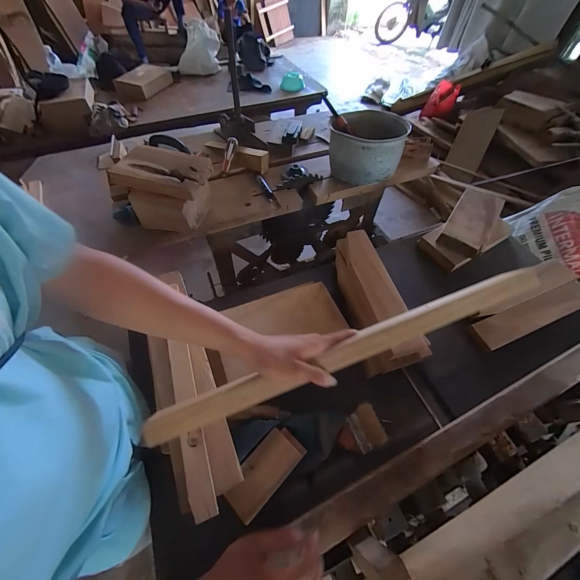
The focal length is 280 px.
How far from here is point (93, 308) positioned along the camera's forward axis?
1.116 feet

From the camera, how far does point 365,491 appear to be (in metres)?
0.46

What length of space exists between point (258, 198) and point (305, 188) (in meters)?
0.19

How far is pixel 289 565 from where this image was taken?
0.32m

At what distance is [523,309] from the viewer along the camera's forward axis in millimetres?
715

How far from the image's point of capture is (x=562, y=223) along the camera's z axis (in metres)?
1.49

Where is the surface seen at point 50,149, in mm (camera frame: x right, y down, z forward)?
(-1348, -789, 1552)

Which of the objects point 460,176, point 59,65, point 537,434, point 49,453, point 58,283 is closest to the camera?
point 49,453

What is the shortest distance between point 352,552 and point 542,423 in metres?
0.51

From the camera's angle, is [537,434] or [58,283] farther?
[537,434]

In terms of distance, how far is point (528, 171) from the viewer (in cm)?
214.8

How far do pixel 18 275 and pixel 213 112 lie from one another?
1794mm

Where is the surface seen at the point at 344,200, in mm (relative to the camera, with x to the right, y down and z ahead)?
(181, -296, 910)

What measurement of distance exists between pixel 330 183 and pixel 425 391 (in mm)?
658

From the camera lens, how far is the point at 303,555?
328 mm

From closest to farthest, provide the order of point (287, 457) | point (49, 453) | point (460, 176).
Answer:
point (49, 453) < point (287, 457) < point (460, 176)

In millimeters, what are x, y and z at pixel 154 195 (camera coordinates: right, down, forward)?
(-328, -228, 666)

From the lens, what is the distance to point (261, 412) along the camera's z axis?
1.629 ft

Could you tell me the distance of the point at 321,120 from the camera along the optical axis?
3.735 feet

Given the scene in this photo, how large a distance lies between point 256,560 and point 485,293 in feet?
1.56

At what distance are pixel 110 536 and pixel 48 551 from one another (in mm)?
193

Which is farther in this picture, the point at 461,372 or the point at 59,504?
the point at 461,372

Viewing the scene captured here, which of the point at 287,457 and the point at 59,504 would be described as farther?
the point at 287,457
